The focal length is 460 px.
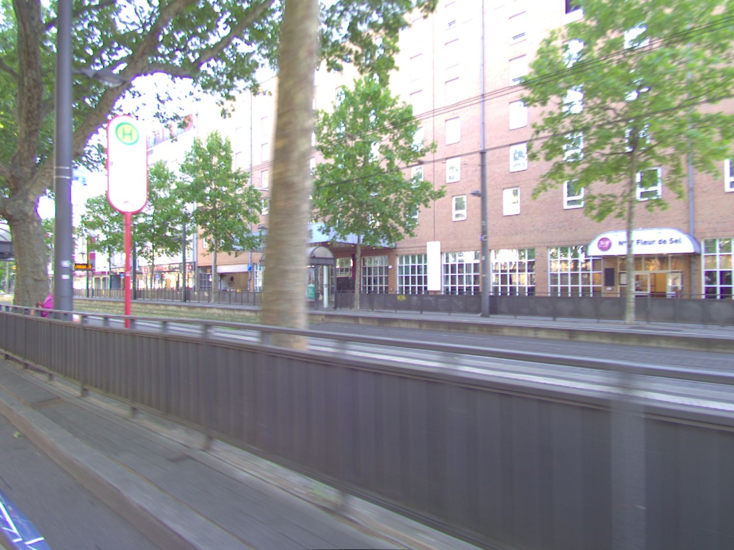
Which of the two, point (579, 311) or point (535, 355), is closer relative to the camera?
point (535, 355)

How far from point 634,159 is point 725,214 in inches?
522

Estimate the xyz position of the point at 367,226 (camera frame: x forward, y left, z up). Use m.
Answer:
(24.11, -0.05, 2.49)

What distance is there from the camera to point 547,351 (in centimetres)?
1076

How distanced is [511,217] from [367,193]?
42.8 ft

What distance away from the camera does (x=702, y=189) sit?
2347 centimetres

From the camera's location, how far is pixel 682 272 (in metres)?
25.4

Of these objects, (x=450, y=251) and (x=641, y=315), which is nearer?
(x=641, y=315)

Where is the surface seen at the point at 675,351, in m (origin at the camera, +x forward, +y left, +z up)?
(10.55, -7.05, -1.69)

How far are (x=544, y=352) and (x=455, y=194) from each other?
2350 centimetres

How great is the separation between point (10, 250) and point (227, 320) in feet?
31.9

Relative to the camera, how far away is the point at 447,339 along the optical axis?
42.9ft

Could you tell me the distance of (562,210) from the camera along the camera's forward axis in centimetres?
2798

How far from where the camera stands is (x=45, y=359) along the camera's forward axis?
6.32m

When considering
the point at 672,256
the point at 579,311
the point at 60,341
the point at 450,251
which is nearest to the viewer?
the point at 60,341

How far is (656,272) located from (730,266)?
3098 millimetres

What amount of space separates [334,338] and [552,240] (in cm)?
1952

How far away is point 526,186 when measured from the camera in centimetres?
2945

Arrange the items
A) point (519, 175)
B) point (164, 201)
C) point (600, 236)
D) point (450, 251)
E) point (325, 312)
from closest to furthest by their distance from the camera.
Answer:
point (325, 312)
point (600, 236)
point (519, 175)
point (450, 251)
point (164, 201)

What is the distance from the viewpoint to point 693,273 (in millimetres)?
23626

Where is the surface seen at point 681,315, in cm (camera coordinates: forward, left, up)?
(1366, -928, -116)

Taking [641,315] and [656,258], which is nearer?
[641,315]

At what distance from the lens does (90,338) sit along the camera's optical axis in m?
5.14
